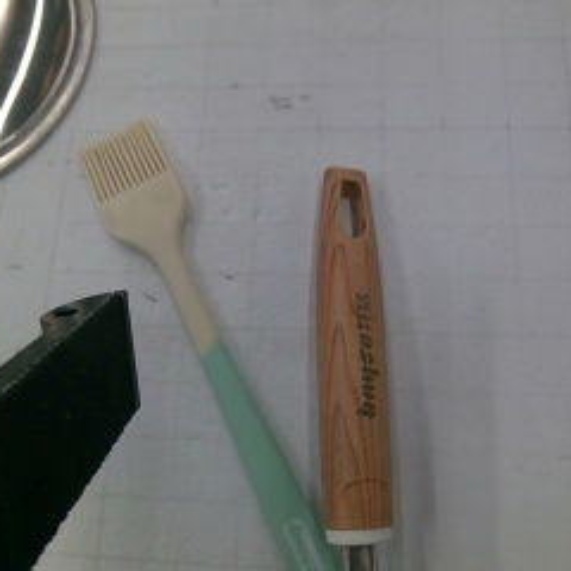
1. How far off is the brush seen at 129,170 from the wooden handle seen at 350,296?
101 mm
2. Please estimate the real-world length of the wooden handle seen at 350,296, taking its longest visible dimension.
116 mm
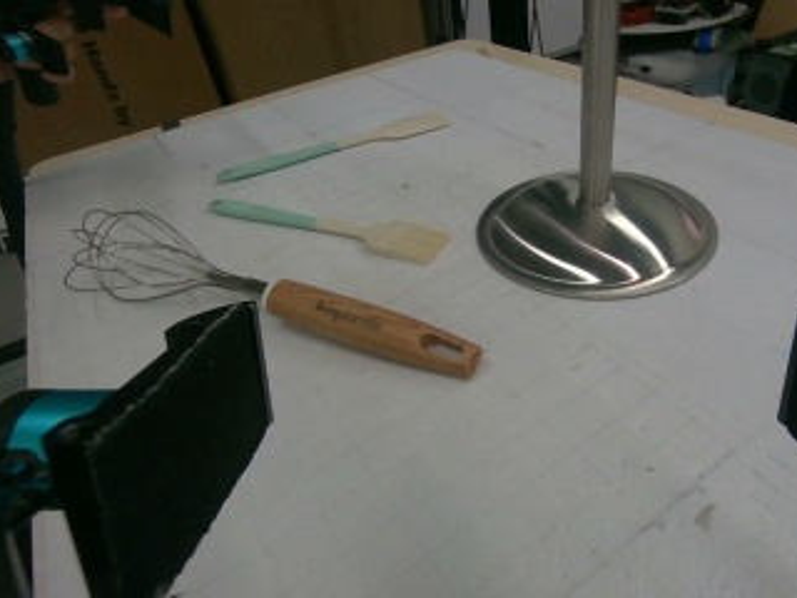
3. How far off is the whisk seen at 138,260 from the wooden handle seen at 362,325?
209 mm
